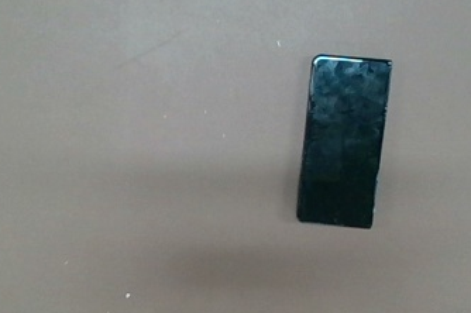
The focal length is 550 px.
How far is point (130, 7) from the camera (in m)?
0.491
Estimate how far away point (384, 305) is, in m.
0.542
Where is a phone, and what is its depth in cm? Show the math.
Pixel: (347, 86)
Edge pixels: (334, 225), (352, 58)
Apparent span = √((352 - 334)² + (225 - 58)²) = 168 px
Real span ≈ 15.5 cm
Depth = focal length × real span / apparent span = 550 × 15.5 / 168 = 50.7 cm
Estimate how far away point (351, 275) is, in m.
0.536
